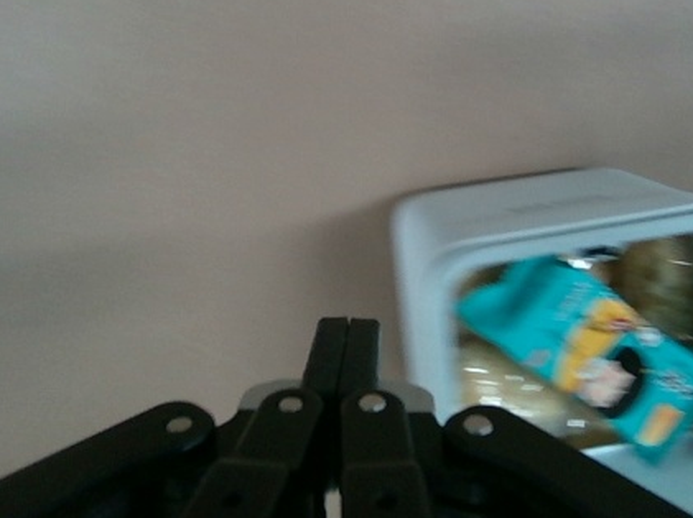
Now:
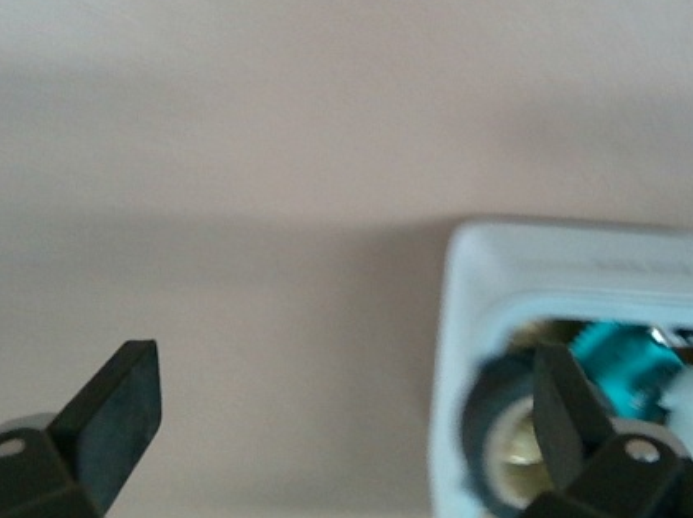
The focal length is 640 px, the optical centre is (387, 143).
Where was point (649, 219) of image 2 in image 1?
[555, 161]
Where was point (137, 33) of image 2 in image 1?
[66, 94]
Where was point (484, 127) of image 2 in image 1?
[399, 112]
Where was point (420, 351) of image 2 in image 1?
[385, 317]
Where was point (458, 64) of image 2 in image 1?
[365, 62]
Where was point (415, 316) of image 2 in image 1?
[375, 289]
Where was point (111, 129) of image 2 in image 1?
[61, 185]
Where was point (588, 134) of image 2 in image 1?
[489, 99]
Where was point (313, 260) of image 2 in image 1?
[274, 261]
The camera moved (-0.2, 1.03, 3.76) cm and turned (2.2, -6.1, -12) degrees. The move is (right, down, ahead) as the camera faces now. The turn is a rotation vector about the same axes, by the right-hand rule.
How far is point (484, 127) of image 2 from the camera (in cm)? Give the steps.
Match in image 1: (399, 112)
Lens distortion: small
Corrected for the turn = (399, 112) rotated by (-2.2, 6.1, 12) degrees = (471, 147)
Parallax in y = 147 − 127 = 20 px
Pixels from centre = 147 − 143 = 4 px
Depth = (focal length × move down − pixels from centre × move ahead) ÷ parallax = (640 × 1.03 − 4 × 3.76) ÷ 20 = (659.2 − 15.04) ÷ 20 = 644.16 ÷ 20 = 32.2 cm
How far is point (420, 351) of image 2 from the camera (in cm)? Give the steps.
Match in image 1: (385, 317)
Lens distortion: small
Corrected for the turn = (385, 317) rotated by (-2.2, 6.1, 12) degrees = (414, 347)
Parallax in x = 414 − 420 = -6 px, too small to triangulate
Depth ≈ 33.4 cm
